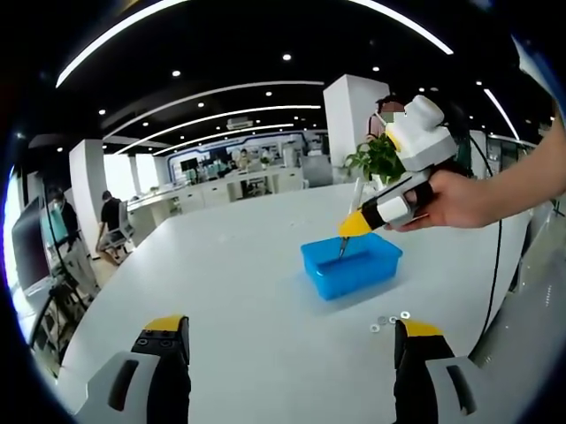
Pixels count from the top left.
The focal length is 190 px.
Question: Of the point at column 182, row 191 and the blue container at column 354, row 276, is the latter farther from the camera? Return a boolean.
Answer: False

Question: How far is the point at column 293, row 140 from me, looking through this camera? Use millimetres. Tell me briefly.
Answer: Maybe 4951 mm.

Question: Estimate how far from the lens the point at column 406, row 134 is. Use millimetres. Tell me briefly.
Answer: Estimated at 150 mm.

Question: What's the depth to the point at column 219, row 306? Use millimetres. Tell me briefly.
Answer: 305 mm, roughly.

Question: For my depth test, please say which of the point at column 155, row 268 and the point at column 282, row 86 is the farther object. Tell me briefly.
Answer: The point at column 282, row 86 lies farther out.

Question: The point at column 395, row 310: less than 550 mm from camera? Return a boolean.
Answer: True

